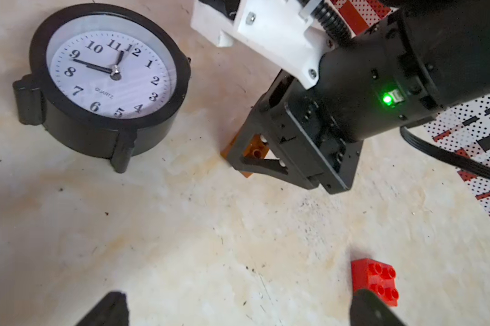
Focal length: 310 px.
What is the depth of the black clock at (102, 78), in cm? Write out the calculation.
Physical span ≈ 10.8 cm
Edge pixels: (68, 147), (136, 13)
Span in pixels = √((136 − 68)² + (147 − 13)²) = 150 px
Distance = focal length × physical span ÷ span in pixels = 310 × 10.8 ÷ 150 = 22.3 cm
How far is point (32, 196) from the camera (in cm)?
19.2
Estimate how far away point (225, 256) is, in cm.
23.2
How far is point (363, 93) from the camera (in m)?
0.166
